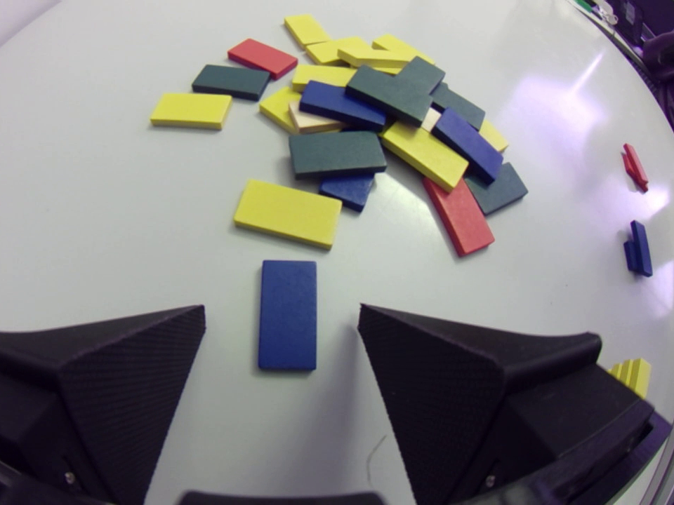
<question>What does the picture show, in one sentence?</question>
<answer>A robot gripper is positioned over colourful rectangular blocks scattered and piled on a glossy white surface.</answer>
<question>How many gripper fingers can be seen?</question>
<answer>Two</answer>
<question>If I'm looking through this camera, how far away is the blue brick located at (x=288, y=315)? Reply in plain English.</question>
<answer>Roughly 0.117 m.</answer>
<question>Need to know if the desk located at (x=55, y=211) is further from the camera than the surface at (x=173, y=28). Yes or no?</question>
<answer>no</answer>
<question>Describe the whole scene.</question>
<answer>A black two-fingered gripper is over a shiny white surface with a blue block between its fingers. Beyond it is a loose pile of flat rectangular blocks in yellow, dark green, blue, red and a pale wood colour. A few more blocks sit apart near the right side of the surface.</answer>
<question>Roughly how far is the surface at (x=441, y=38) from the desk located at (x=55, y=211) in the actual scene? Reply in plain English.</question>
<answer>Best guess: 0.297 m.</answer>
